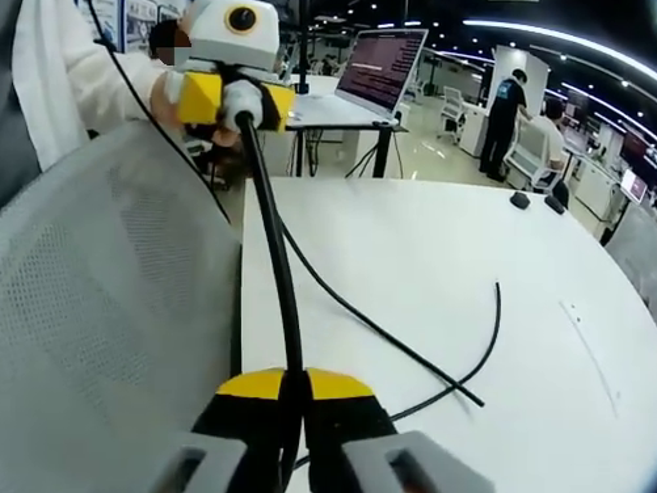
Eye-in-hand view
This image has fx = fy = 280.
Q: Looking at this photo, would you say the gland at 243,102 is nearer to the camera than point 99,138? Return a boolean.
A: true
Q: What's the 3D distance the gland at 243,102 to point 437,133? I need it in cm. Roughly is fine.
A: 464 centimetres
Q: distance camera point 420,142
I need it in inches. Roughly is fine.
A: 143 inches
